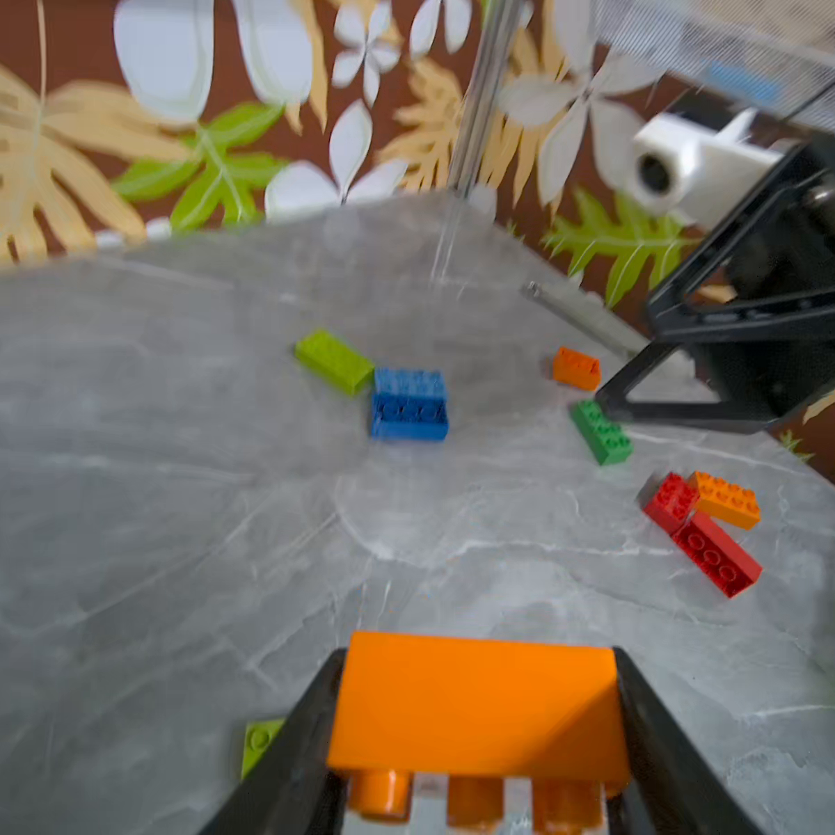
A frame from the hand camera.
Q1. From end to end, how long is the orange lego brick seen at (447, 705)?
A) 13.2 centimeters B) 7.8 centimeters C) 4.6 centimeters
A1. C) 4.6 centimeters

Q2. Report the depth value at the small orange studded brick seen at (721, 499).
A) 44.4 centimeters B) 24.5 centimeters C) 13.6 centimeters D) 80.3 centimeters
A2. A) 44.4 centimeters

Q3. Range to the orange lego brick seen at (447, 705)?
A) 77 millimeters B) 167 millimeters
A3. A) 77 millimeters

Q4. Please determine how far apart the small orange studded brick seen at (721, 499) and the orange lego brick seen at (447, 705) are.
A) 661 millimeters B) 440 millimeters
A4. B) 440 millimeters

